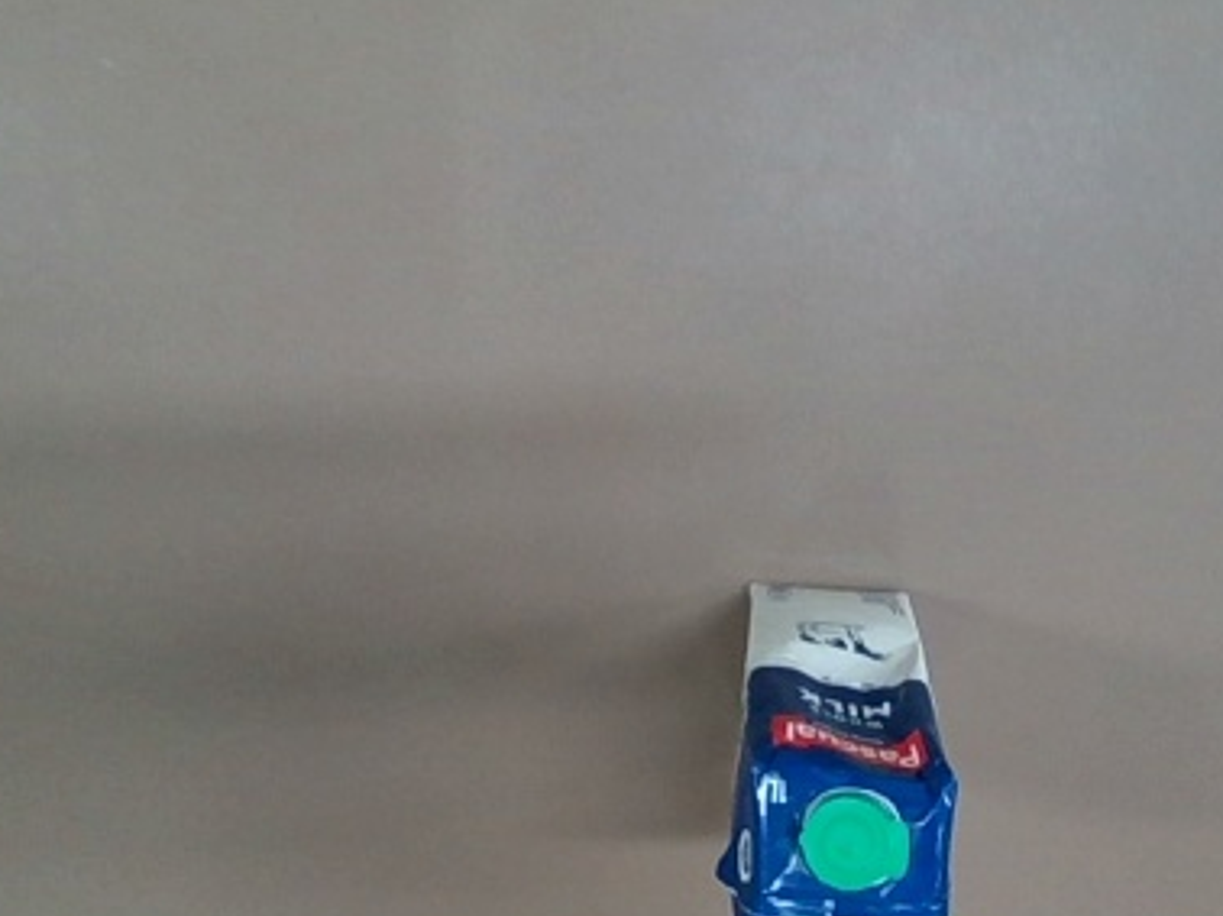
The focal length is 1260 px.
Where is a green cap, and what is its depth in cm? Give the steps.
Position in the image: (852, 836)
Endpoints: (800, 839), (907, 839)
Size in the image = 907 - 800 = 107 px
Actual size: about 3.4 cm
Distance from the camera = focal length * actual size / size in the image = 1260 * 3.4 / 107 = 40.0 cm
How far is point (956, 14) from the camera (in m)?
0.541
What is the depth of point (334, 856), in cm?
62.9
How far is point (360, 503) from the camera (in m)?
0.589
